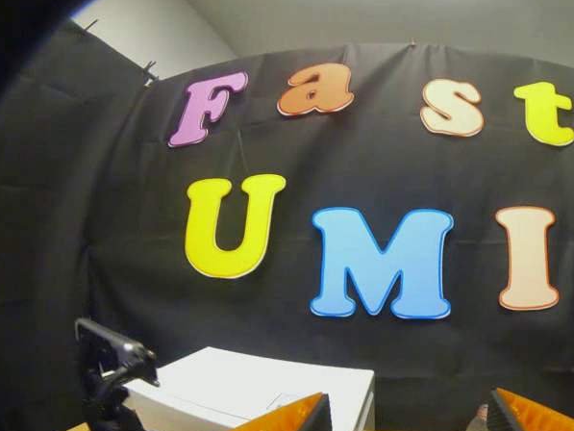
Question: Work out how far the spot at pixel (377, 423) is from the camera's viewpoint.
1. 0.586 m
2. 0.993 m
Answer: 1

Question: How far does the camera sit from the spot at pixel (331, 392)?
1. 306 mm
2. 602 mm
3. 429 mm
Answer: 3

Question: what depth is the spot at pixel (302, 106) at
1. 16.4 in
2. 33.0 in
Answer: 2

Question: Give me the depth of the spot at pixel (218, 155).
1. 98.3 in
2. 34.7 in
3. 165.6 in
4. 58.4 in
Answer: 2

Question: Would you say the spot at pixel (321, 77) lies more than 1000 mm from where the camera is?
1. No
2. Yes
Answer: 1

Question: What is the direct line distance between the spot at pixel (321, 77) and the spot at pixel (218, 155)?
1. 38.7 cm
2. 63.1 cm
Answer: 1

